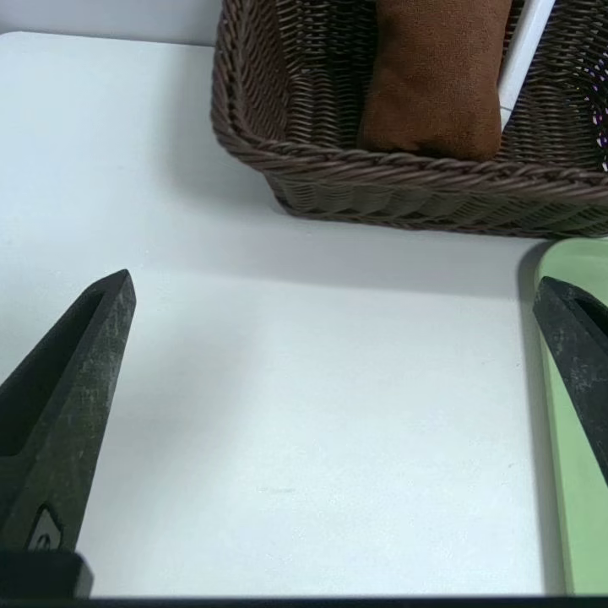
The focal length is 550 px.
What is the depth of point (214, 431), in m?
0.31
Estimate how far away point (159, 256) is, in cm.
35.8
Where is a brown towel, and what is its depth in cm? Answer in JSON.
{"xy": [432, 94], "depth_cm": 32.6}
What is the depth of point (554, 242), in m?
0.37
